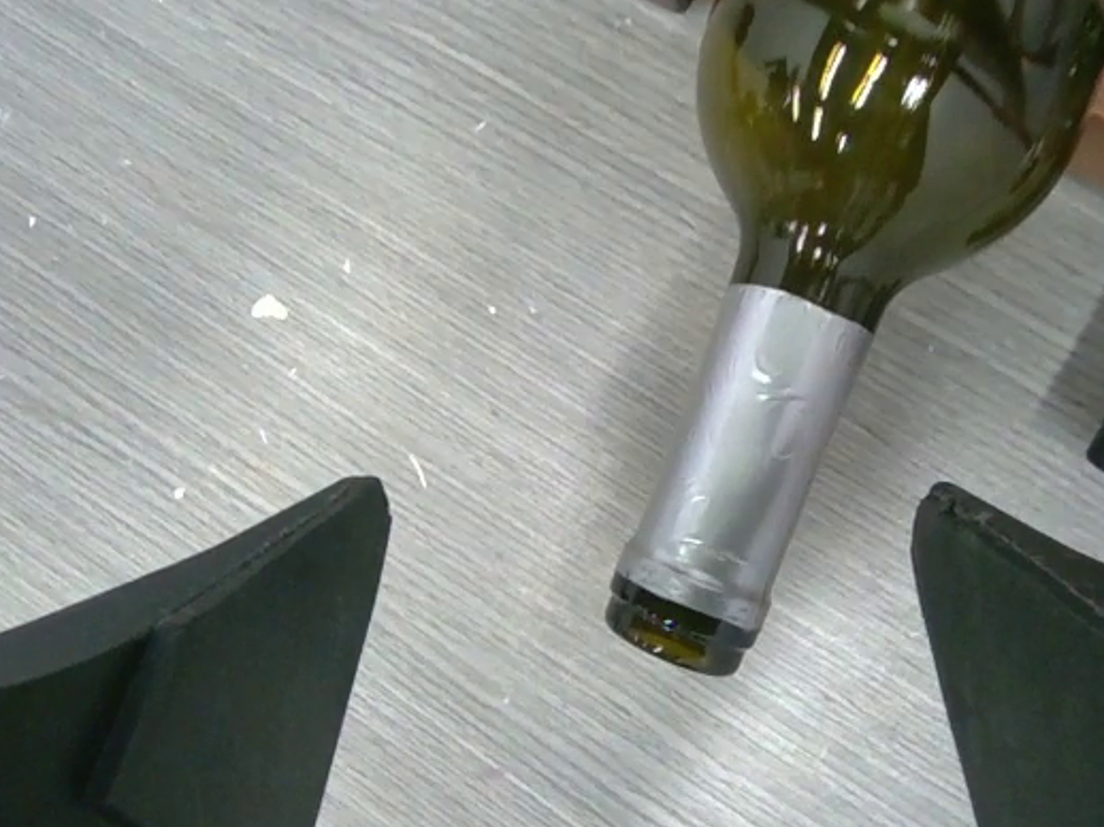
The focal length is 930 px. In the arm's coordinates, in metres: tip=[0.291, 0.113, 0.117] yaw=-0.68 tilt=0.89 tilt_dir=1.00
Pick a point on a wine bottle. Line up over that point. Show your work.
Wine bottle: at (906, 39)
Where the gripper would land: (655, 487)
Error right in the image ≈ 0.043 m
Error up in the image ≈ 0.074 m
Image right, in the arm's axes = (cos(yaw), sin(yaw)) = (cos(-0.68), sin(-0.68)) = (0.778, -0.629)
Image up, in the arm's axes = (-sin(yaw), cos(yaw)) = (0.629, 0.778)
Move = error right × image right + error up × image up = 0.043 × (0.778, -0.629) + 0.074 × (0.629, 0.778) = (0.080, 0.031) m
Goal = tip + move = (0.291, 0.113) + (0.080, 0.031) = (0.371, 0.144) m
Distance to move = √(0.080² + 0.031²) = 0.086 m
Lined up before moving (within 0.02 m)? 0.086 ≥ 0.02, so no
